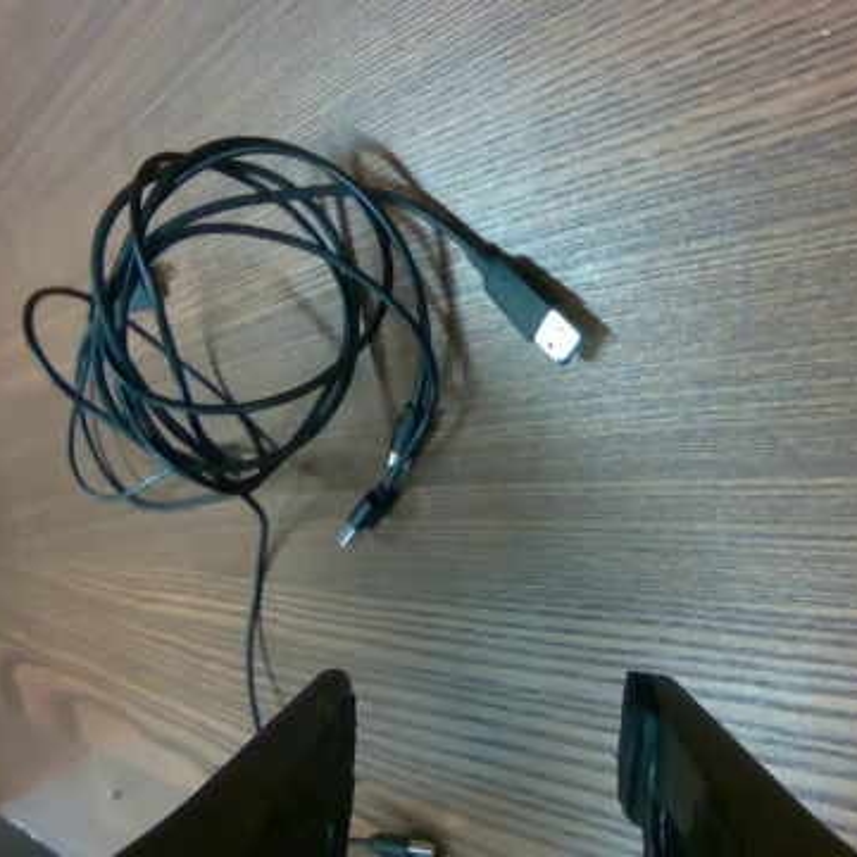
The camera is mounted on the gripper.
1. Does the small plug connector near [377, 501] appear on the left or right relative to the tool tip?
left
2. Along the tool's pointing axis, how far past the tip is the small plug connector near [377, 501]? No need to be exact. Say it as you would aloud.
nineteen centimetres
